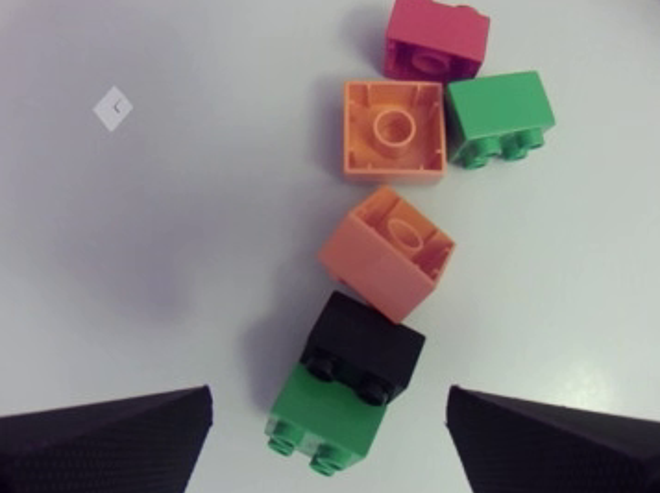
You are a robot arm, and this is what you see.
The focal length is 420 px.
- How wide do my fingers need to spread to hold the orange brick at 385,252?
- About 3.1 cm.
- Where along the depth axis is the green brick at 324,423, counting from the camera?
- About 11.9 cm.
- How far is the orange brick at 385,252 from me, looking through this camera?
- About 11.4 cm.
